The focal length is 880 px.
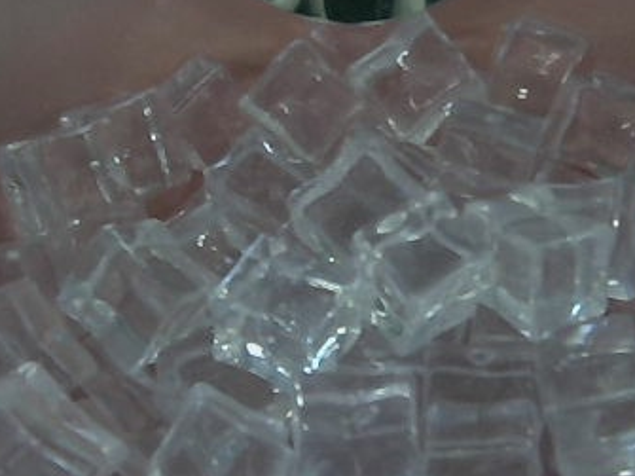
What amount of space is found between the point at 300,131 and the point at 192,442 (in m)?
0.090

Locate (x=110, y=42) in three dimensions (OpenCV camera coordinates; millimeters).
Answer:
(-56, -53, 239)

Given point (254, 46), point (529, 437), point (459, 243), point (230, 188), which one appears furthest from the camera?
point (254, 46)

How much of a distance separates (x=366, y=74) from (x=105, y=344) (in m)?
0.098

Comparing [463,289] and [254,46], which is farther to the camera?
[254,46]

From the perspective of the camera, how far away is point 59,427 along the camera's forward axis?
0.534ft

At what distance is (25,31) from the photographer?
22.4cm

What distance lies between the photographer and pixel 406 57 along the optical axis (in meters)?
0.232

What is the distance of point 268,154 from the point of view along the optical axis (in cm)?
22.3

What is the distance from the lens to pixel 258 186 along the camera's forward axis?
0.217m

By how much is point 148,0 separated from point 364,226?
9.5 cm

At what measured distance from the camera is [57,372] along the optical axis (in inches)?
7.13

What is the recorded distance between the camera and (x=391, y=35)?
24.5 centimetres

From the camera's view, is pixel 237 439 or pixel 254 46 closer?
pixel 237 439

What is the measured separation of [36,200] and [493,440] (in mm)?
128

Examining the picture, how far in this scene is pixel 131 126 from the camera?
0.236m

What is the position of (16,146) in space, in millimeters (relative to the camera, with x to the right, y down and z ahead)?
(-76, -23, 224)
